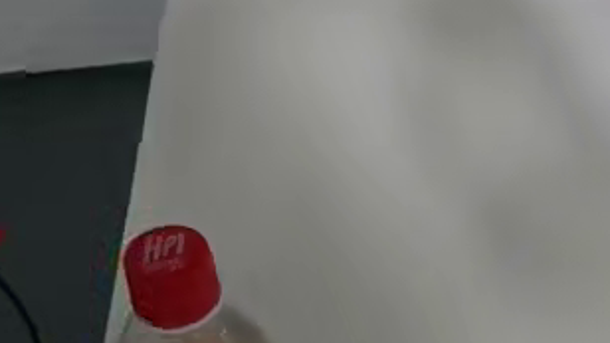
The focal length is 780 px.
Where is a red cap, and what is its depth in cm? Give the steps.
Pixel: (165, 276)
Edge pixels: (159, 227), (184, 327)
Apparent span = √((184 - 159)² + (327 - 227)²) = 103 px
Physical span ≈ 3.6 cm
Distance = focal length × physical span / apparent span = 780 × 3.6 / 103 = 27.3 cm
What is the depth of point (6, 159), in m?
1.819
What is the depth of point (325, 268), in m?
0.550
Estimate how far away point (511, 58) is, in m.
0.733
